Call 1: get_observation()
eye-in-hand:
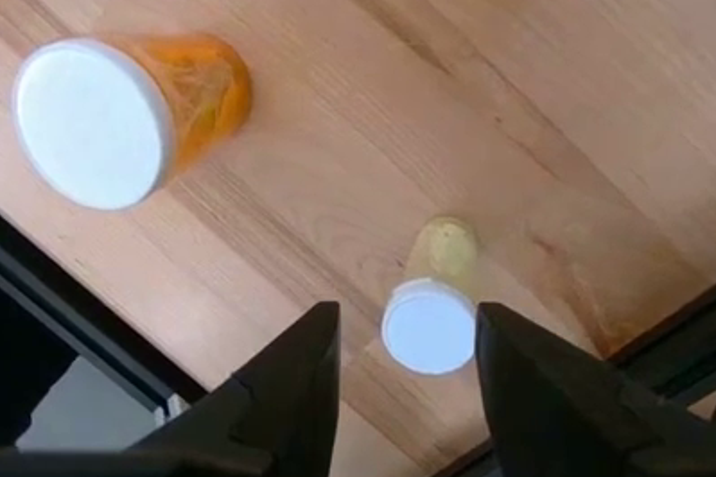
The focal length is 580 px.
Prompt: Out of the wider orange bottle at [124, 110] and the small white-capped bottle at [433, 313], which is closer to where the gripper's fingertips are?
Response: the small white-capped bottle

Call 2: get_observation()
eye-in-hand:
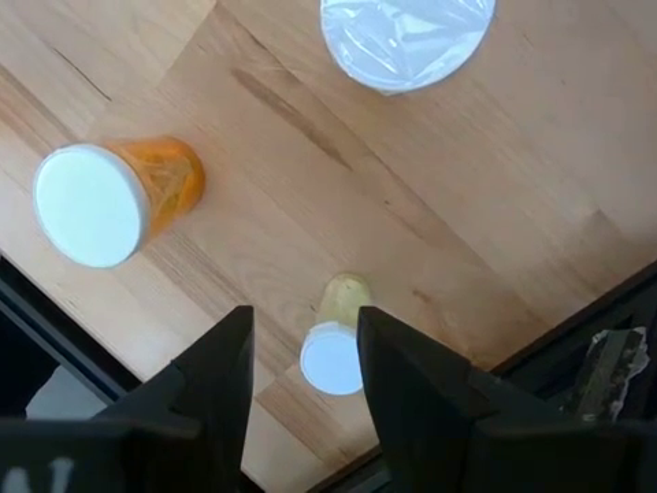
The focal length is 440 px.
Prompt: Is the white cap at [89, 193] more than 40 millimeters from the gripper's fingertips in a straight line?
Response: yes

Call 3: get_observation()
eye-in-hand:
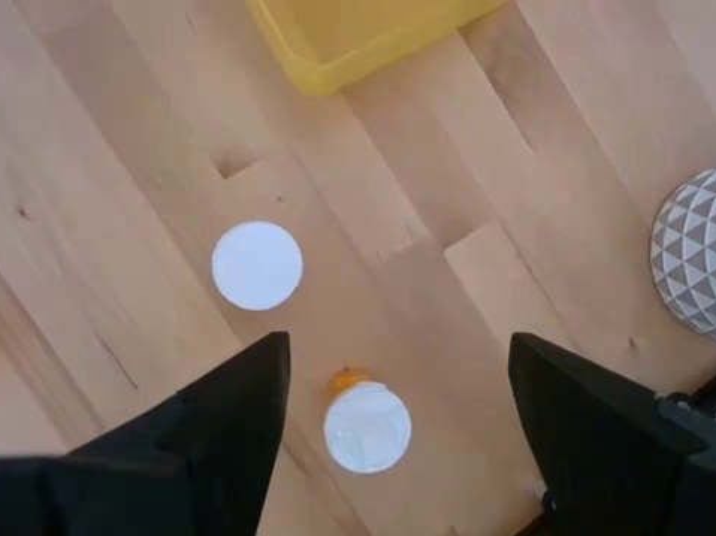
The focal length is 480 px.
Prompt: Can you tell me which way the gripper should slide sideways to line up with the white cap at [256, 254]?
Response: left

